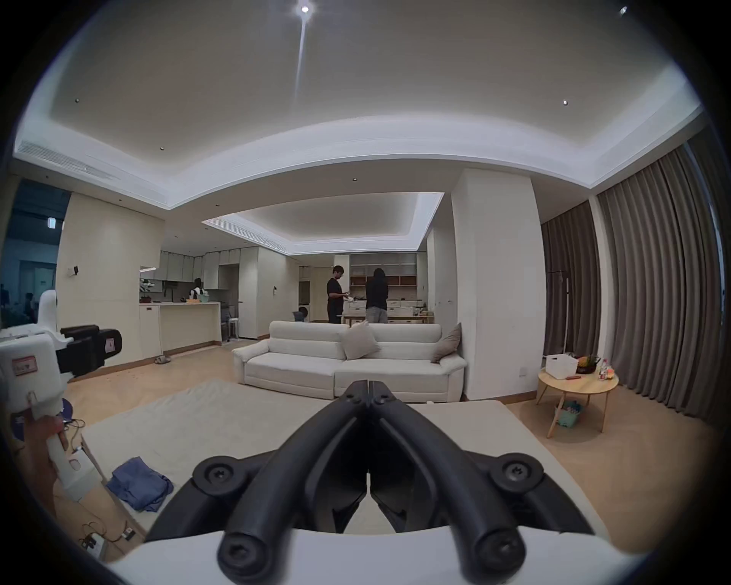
Identify whichever of the surface at (230, 208) and the surface at (243, 368) lies farther from the camera. Tell me briefly. Looks like the surface at (230, 208).
Identify whichever of the surface at (350, 239) and the surface at (339, 109) lies farther from the camera. Tell me briefly. Looks like the surface at (350, 239).
Identify whichever of the surface at (341, 370) and the surface at (256, 395) lies farther from the camera. Tell me briefly. Looks like the surface at (341, 370).
Please tell me the depth of the surface at (296, 239) as seen from the camera. Tell me briefly. About 18.7ft.
Distance, the surface at (339, 109) to the surface at (296, 239)? Tell me briefly. Somewhere around 14.9ft.
